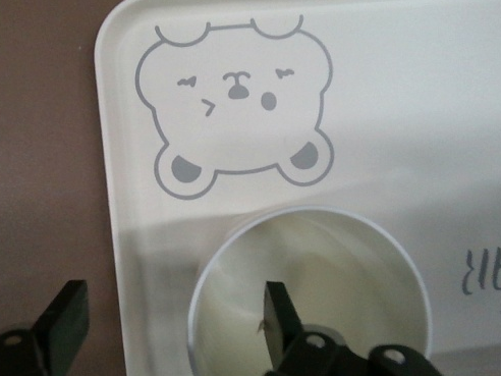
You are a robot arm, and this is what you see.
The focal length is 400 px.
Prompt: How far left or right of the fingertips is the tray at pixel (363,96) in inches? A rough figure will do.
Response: 4 inches to the right

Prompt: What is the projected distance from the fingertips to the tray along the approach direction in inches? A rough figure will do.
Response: Approximately 2 inches

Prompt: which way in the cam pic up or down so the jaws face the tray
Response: Up

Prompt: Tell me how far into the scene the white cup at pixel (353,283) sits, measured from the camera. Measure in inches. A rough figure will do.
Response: Approximately 7 inches

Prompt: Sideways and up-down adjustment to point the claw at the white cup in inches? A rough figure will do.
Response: 3 inches to the right; 0 inches up

